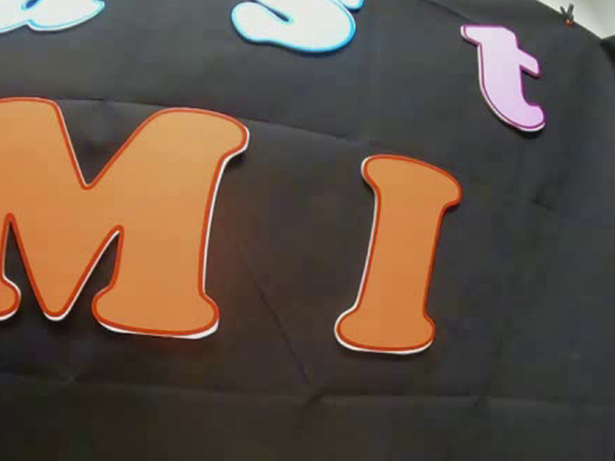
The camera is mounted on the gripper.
Give me the depth of the surface at column 7, row 74.
48.6 cm
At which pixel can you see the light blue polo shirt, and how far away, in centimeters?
This photo doesn't show any light blue polo shirt.
Checking: how far is the surface at column 18, row 47 from the black cloth wall at column 292, row 413?
71.7 cm
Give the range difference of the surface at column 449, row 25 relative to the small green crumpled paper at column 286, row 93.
No small green crumpled paper in view, so I can't say.
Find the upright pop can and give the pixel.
I can't answer that: there isn't an upright pop can in the photo.
